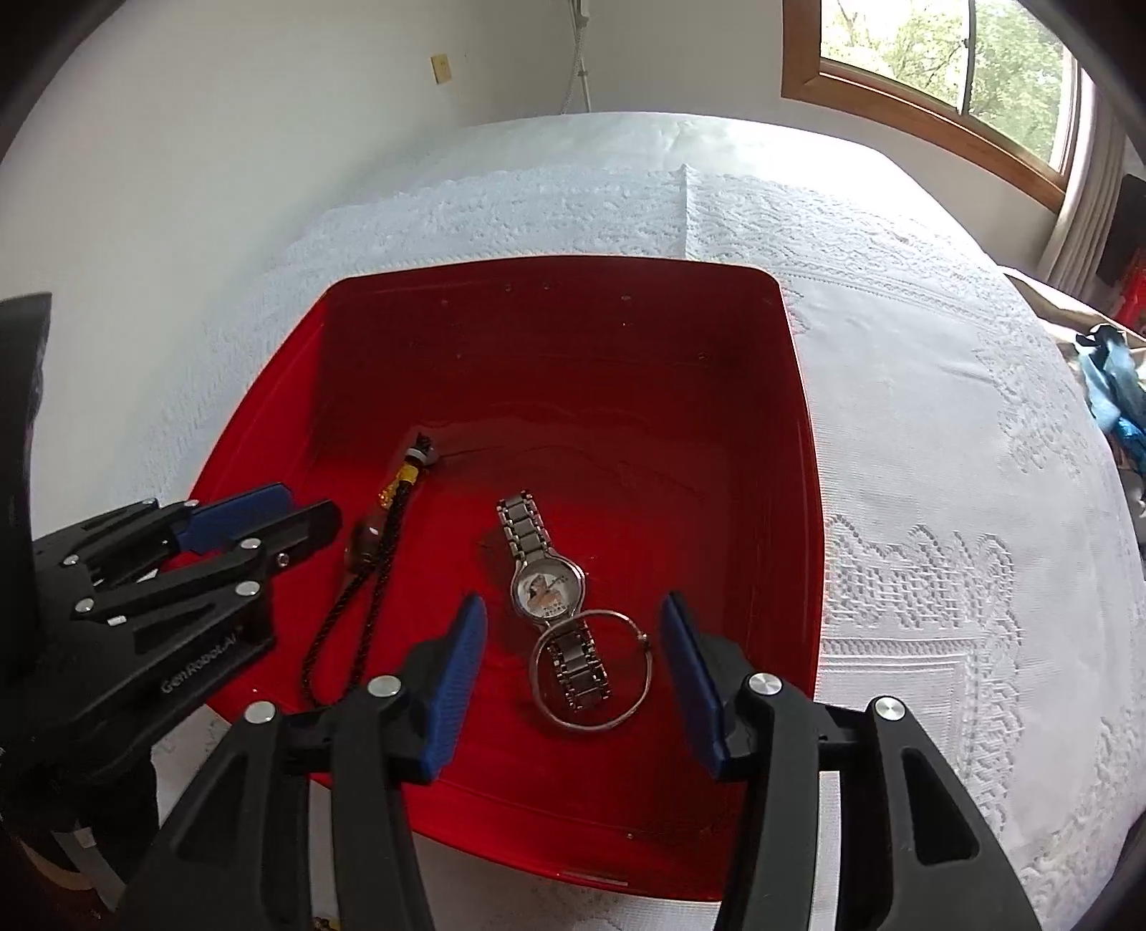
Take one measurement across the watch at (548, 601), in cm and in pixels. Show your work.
Physical size ≈ 2.8 cm
Edges: (515, 609), (584, 593)
Apparent size = √((584 - 515)² + (609 - 593)²) = 71 px
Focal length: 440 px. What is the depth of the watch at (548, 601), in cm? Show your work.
Depth = focal length · physical size / apparent size = 440 · 2.8 / 71 = 17.4 cm
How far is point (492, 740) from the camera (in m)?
0.15
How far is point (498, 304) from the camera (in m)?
0.21
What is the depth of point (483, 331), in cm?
22.6
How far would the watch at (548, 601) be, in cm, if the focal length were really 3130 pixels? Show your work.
Depth = focal length · physical size / apparent size = 3130 · 2.8 / 71 = 123.4 cm
